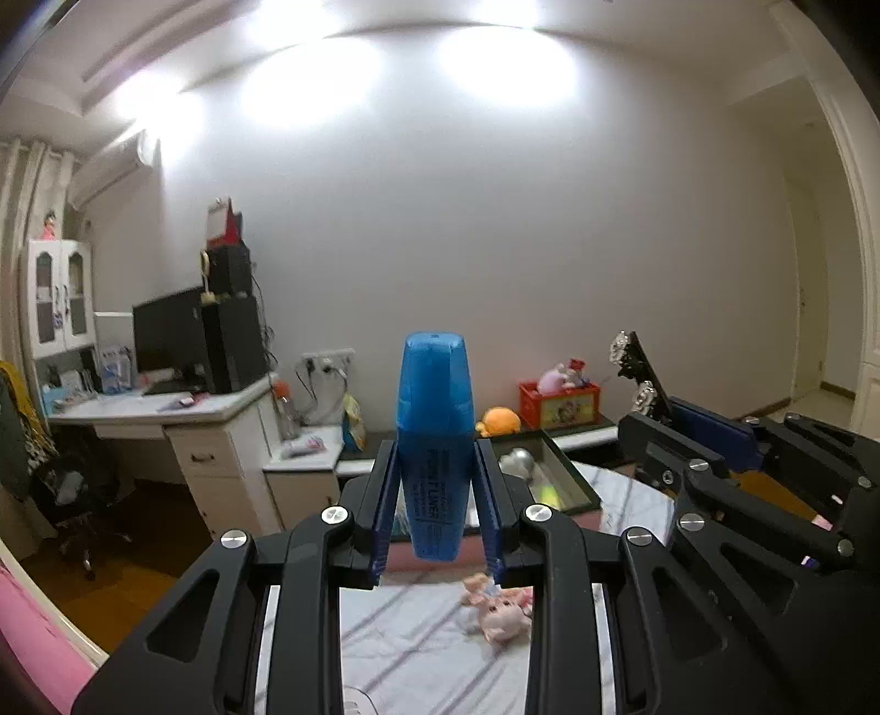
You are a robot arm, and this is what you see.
| the blue highlighter at (435, 403) breadth (centimetres) | 2.4 |
